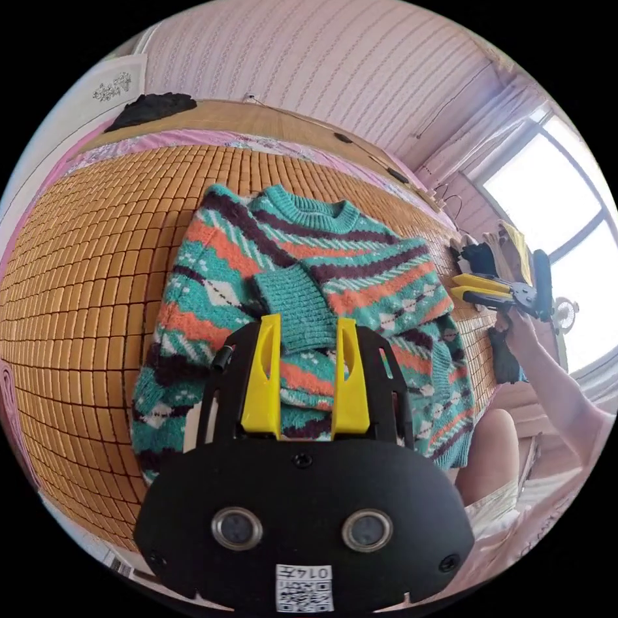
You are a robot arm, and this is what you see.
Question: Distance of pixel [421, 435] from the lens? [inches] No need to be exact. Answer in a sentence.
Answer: Relative to the camera, pixel [421, 435] sits at a depth of 9 in.

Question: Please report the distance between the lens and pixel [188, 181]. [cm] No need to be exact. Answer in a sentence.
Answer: Pixel [188, 181] has a depth from the camera of 28 cm.

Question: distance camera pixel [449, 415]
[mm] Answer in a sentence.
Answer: The distance between the lens and pixel [449, 415] is 275 mm.

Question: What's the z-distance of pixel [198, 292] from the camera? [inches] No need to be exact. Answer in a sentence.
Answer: The depth of pixel [198, 292] is 7 in.

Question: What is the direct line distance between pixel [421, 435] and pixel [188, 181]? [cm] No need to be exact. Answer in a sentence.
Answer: Measured in 3D, the distance from pixel [421, 435] to pixel [188, 181] is 64 cm.

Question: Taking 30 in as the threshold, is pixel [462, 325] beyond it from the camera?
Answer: no

